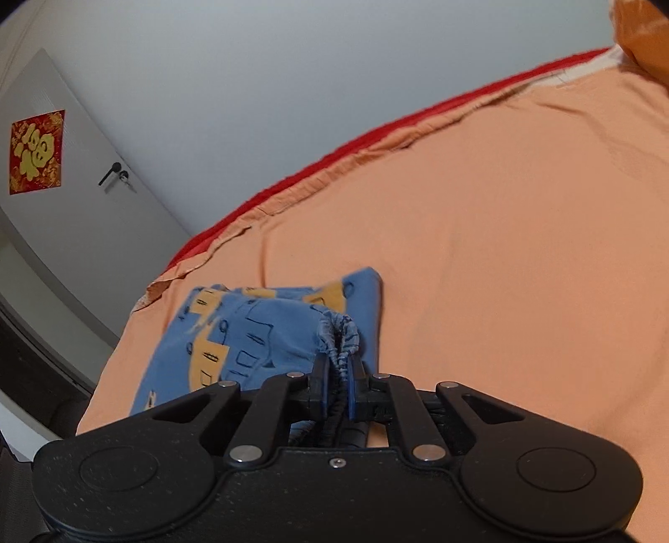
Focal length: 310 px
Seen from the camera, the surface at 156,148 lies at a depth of 124.2 cm.
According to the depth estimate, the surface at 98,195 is 121.6 cm from the camera.
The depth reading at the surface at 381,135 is 45.2 cm.
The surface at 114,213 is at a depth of 129.4 cm.
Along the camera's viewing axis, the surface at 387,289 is 21.0 cm out.
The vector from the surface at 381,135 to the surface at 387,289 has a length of 34.7 cm.
